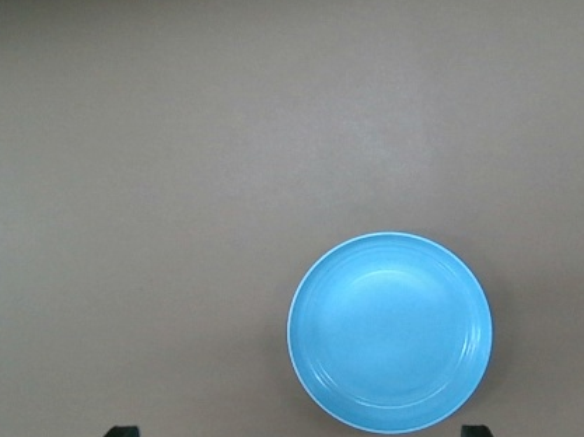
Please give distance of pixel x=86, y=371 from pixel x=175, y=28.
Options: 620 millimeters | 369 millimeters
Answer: 369 millimeters
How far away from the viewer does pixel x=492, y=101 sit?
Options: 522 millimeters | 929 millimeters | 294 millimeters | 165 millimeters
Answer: 522 millimeters
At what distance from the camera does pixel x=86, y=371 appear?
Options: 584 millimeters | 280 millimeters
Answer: 584 millimeters
